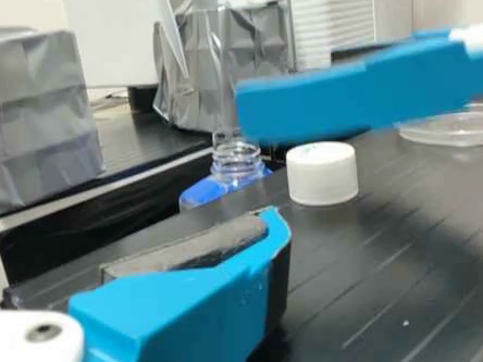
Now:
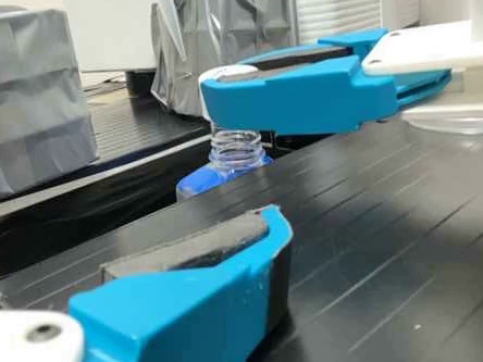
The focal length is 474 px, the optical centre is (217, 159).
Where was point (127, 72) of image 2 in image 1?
[129, 88]
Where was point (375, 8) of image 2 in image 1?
[369, 25]
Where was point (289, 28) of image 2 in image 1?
[286, 46]
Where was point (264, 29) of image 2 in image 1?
[263, 47]
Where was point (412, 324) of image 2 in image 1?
[401, 320]
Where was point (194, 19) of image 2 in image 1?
[195, 37]
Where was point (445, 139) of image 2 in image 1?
[436, 151]
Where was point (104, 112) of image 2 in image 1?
[108, 127]
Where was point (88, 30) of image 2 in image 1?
[92, 48]
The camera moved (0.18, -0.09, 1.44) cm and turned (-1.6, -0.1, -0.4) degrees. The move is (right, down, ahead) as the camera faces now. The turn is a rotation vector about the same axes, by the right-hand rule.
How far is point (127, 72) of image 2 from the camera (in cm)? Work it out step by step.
Match in image 1: (129, 88)
Lens distortion: small
Corrected for the turn = (129, 88) rotated by (1.6, 0.1, 0.4) degrees = (130, 74)
Shift in x = 130 - 127 = 3 px, too small to triangulate
Depth ≈ 63.7 cm
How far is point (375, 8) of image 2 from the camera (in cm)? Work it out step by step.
Match in image 1: (369, 25)
Lens distortion: small
Corrected for the turn = (369, 25) rotated by (1.6, 0.1, 0.4) degrees = (372, 12)
Shift in y = 12 - 8 = 4 px, too small to triangulate
Depth ≈ 52.3 cm
